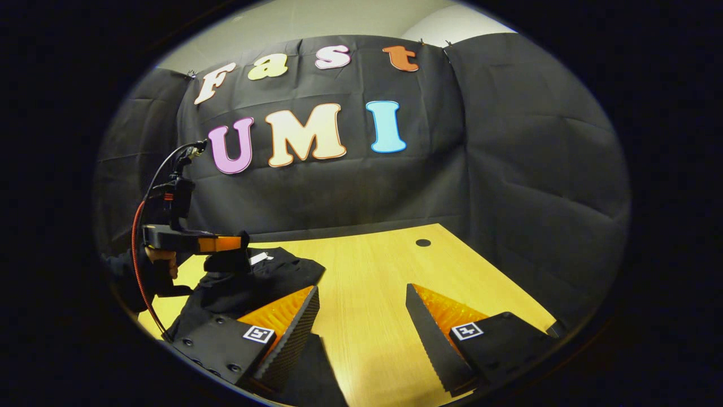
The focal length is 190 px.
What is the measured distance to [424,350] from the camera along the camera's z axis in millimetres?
219

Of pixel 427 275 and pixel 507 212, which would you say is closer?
pixel 427 275

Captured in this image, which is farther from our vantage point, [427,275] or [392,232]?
[392,232]

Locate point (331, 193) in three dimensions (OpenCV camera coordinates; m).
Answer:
(-0.122, -0.146, 0.846)

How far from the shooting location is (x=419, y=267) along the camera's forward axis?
0.463 meters

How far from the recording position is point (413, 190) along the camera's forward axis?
2.890 ft

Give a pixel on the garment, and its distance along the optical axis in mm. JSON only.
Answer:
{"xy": [271, 277], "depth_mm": 458}

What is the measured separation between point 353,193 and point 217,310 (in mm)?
753

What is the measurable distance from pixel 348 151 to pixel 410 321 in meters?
0.757

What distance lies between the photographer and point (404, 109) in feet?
2.339

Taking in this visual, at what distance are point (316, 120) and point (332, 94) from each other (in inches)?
6.67

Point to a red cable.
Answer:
[136,267]

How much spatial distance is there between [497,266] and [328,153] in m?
1.078

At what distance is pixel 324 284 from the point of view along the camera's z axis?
1.419 feet

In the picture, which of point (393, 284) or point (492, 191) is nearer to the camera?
point (393, 284)

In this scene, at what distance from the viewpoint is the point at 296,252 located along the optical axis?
606 millimetres

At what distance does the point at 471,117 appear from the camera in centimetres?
70.1

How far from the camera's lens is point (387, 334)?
0.269 m

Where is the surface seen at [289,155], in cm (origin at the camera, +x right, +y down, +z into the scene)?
(-30.8, -33.9, 75.3)
